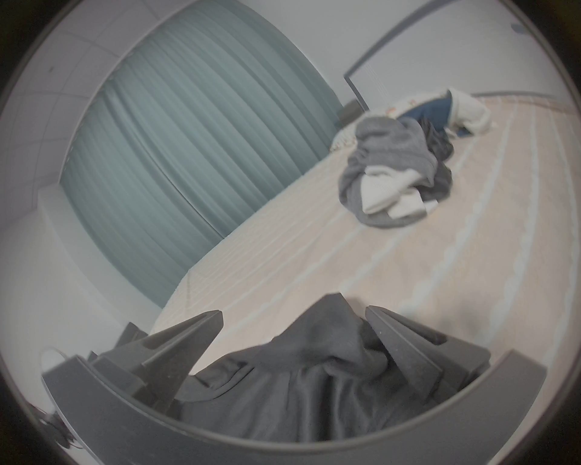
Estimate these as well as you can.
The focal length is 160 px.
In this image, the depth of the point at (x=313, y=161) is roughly 1360 millimetres.
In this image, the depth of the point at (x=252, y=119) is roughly 1147 millimetres.
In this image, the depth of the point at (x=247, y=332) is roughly 234 millimetres.
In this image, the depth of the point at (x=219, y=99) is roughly 1030 millimetres.
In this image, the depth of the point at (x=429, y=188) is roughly 171 millimetres.
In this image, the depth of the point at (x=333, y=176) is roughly 583 millimetres.
